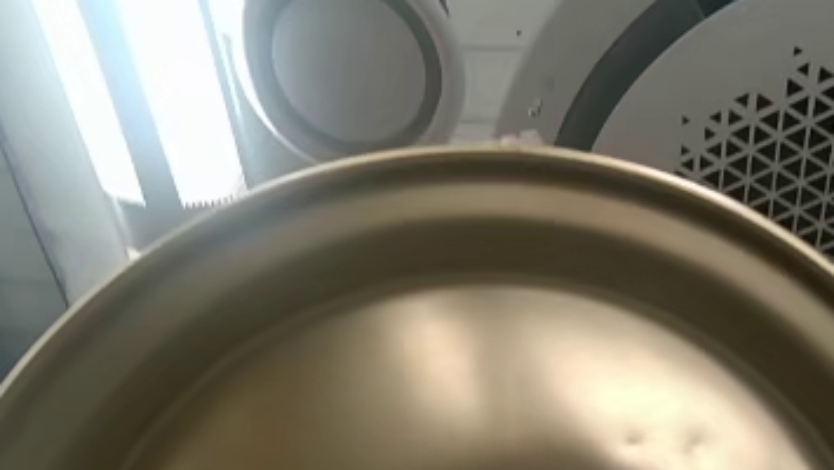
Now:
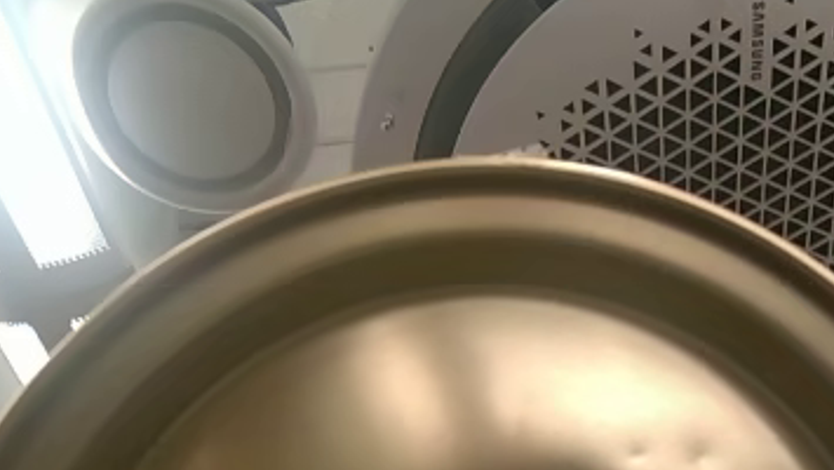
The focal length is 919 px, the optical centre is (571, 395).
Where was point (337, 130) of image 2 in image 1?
[482, 109]
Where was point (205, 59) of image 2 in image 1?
[367, 26]
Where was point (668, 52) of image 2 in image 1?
[825, 74]
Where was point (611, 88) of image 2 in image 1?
[761, 102]
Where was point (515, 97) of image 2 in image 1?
[663, 99]
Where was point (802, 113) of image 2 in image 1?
out of view
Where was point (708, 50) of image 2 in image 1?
out of view
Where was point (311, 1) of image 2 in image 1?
out of view
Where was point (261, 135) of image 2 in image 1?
[409, 105]
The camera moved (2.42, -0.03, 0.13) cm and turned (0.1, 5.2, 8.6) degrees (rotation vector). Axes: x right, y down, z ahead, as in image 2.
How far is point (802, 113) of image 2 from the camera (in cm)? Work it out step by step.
In image 1: out of view, so can't triangulate
Depth by eye ≈ 105.6 cm
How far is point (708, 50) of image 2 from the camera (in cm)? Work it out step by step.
In image 1: out of view, so can't triangulate
Depth by eye ≈ 101.5 cm
